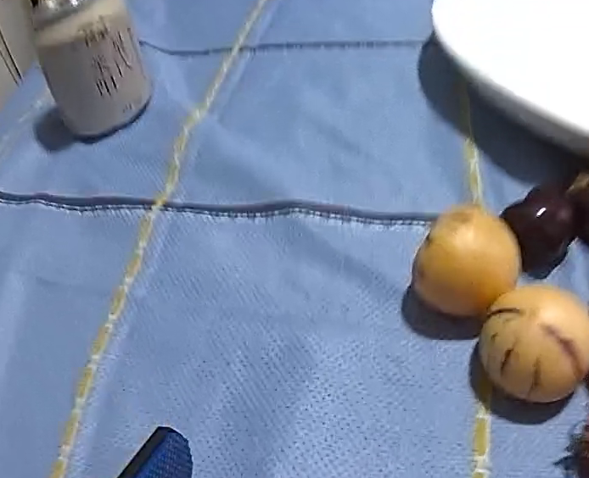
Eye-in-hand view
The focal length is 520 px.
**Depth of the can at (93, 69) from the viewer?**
29.0 cm

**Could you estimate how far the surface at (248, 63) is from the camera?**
34.9 cm

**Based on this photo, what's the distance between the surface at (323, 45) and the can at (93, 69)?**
15.8 cm

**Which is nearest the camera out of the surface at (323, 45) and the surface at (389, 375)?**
The surface at (389, 375)

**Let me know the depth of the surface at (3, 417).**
19.6 cm

